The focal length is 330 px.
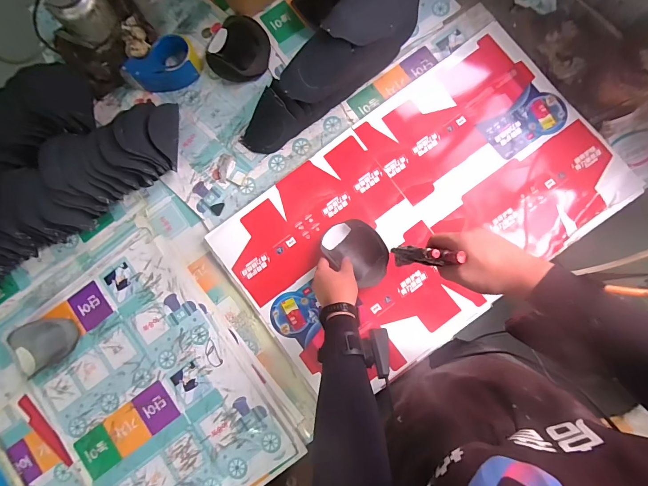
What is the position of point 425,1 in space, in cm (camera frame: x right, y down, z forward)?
(23.6, -56.4, 77.7)

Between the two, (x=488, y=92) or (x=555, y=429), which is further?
(x=488, y=92)

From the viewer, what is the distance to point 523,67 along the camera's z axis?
0.742m

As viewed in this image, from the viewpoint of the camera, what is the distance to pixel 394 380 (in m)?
0.667

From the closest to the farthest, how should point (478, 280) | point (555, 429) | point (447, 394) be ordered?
point (555, 429) < point (478, 280) < point (447, 394)

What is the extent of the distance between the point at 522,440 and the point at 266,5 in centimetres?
95.0

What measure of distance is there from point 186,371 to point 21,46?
1510 millimetres

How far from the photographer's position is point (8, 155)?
716 mm

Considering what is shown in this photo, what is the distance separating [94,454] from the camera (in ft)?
2.271

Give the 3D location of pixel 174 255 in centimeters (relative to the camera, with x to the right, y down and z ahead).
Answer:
(-33.2, 2.8, 74.2)

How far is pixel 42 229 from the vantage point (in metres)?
0.678

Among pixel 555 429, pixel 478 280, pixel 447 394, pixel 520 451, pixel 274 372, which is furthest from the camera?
pixel 274 372

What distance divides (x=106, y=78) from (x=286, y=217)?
547 mm

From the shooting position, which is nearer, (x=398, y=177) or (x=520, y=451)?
(x=520, y=451)

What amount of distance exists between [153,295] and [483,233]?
66.0 centimetres

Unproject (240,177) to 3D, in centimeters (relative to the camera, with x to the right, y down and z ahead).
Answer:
(-18.6, -14.8, 74.6)

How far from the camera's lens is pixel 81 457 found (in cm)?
69.5

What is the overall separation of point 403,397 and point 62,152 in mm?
822

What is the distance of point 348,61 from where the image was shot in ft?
2.054

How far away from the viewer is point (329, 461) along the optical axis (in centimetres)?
39.9

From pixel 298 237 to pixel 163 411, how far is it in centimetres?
46.2

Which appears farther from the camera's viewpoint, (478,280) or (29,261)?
(29,261)

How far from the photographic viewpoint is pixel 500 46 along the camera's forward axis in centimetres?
75.4
